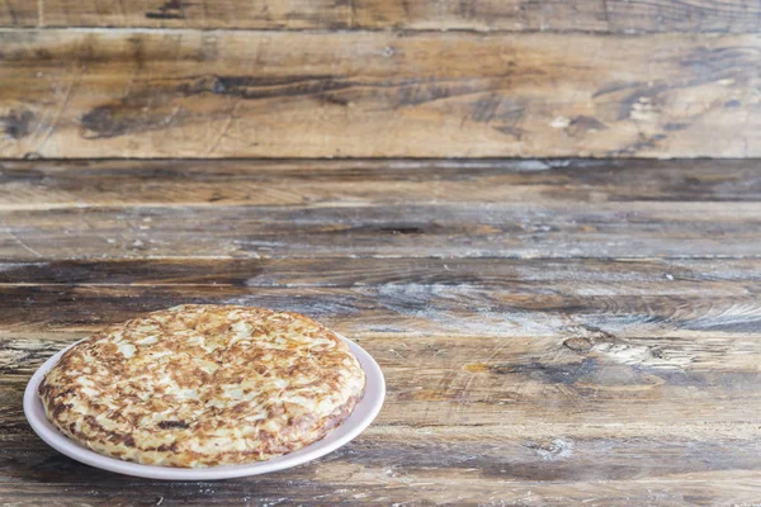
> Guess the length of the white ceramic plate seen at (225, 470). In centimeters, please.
24.1 cm
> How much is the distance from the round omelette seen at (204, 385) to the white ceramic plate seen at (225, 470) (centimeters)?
9.4 cm
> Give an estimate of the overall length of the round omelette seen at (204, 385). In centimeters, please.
24.2 cm
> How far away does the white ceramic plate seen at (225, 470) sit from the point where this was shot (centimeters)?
100.0 cm
